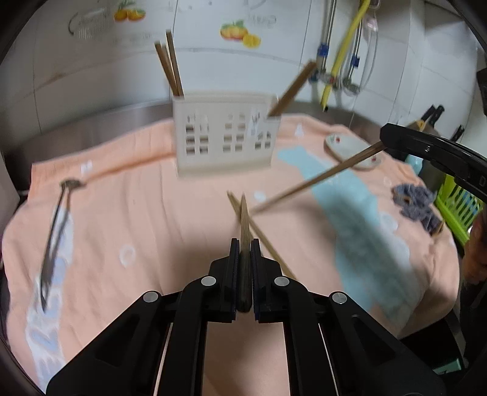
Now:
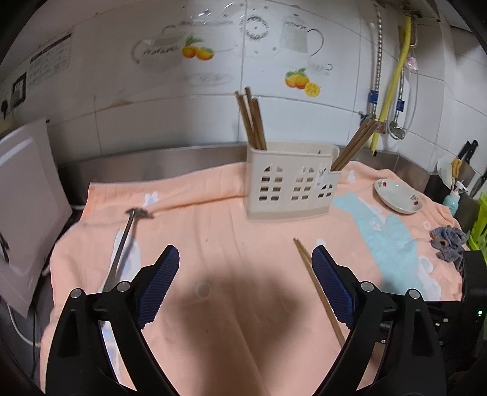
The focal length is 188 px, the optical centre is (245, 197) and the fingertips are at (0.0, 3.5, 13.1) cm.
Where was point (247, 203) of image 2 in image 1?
[177, 160]
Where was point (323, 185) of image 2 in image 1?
[259, 134]
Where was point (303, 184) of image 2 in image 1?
[234, 132]
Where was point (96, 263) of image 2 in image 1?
[36, 243]
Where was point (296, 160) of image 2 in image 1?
[222, 106]
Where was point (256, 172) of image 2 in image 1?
[179, 124]
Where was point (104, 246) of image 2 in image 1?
[42, 224]
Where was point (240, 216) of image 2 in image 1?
[171, 174]
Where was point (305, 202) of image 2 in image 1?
[240, 154]
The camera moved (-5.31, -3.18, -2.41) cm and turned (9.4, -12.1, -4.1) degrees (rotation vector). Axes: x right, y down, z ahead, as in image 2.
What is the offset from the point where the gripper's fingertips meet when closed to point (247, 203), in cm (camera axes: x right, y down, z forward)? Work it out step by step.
In image 1: (177, 160)
Lens distortion: too large to triangulate
Depth by eye ≈ 35.7 cm
Right of the camera = (x − centre x) × depth ÷ focal length = (247 − 245) × 35.7 ÷ 188 = 0.4 cm
Down from the camera = (y − centre y) × depth ÷ focal length = (203 − 197) × 35.7 ÷ 188 = 1.1 cm
From the fingertips = (right, down, depth) − fingertips = (0.4, 1.1, 35.7) − (0.0, 3.5, 13.1) = (0.4, -2.4, 22.6) cm
Between the fingers? no
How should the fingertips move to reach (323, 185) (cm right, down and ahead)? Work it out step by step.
In image 1: (259, 134)
Lens distortion: too large to triangulate
Depth by eye ≈ 34.4 cm
Right of the camera ≈ 15.3 cm
Down from the camera ≈ -2.2 cm
From the fingertips = (right, down, depth) − fingertips = (15.3, -2.2, 34.4) − (0.0, 3.5, 13.1) = (15.3, -5.7, 21.3) cm
Between the fingers? no
